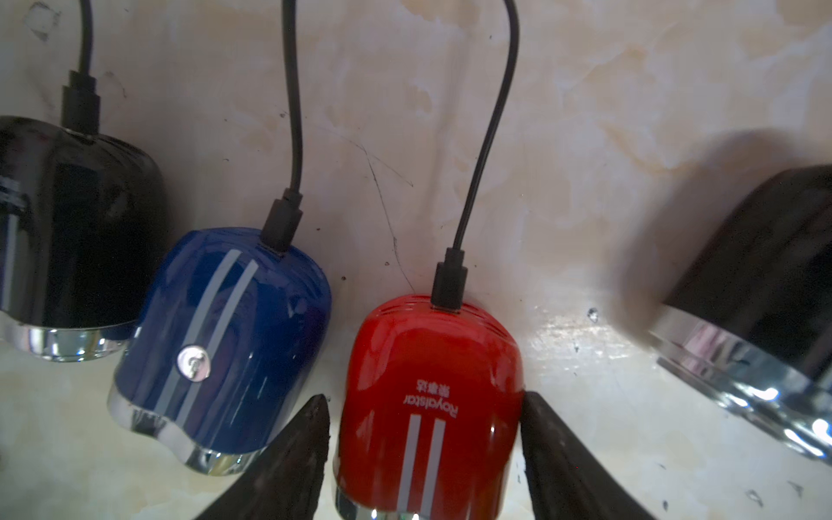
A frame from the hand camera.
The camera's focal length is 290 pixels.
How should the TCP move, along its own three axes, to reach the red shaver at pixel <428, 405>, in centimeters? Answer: 0.2 centimetres to the right; 1.6 centimetres up; 0.9 centimetres back.
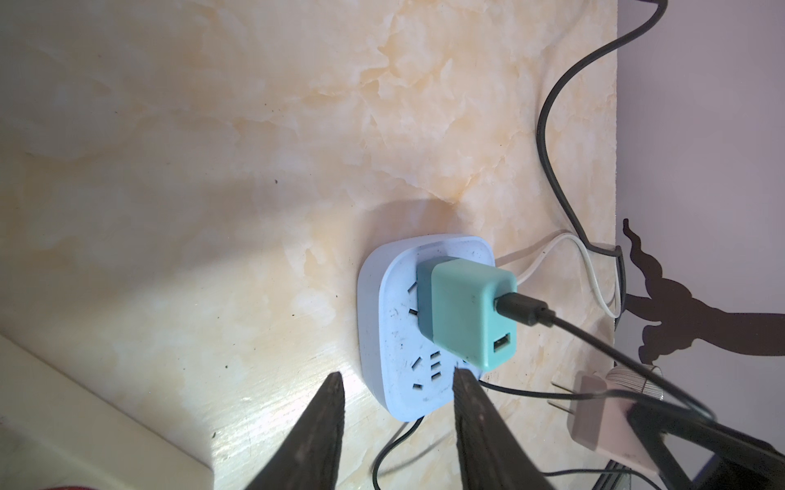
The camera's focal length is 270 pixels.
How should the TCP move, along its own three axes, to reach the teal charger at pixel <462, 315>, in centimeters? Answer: 3.1 centimetres to the right; 0.1 centimetres up; 3.5 centimetres forward.
